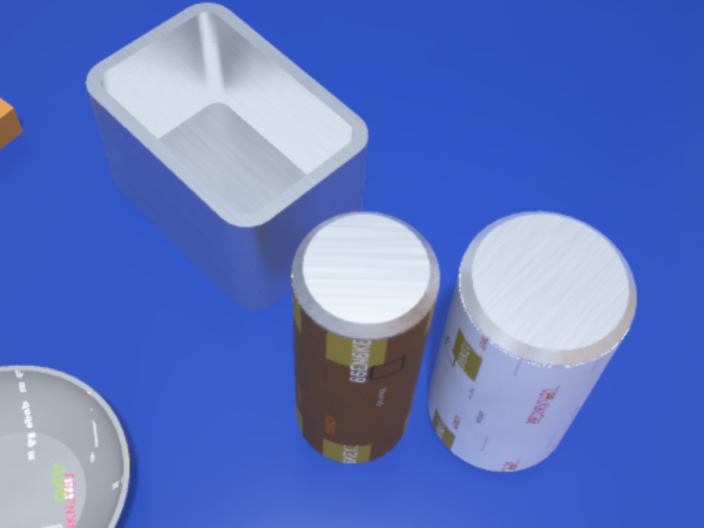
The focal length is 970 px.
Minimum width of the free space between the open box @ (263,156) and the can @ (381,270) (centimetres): 4.4
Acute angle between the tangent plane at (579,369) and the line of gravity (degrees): 1
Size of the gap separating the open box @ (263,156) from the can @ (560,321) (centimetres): 8.1
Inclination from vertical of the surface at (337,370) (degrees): 0
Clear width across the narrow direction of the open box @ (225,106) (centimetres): 7.0
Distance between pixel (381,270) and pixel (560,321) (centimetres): 6.7
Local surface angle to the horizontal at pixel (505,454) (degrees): 90
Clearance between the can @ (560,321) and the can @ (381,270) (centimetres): 0.9
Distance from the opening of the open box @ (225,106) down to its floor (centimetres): 6.8
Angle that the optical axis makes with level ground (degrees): 59
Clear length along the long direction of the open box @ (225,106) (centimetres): 10.9
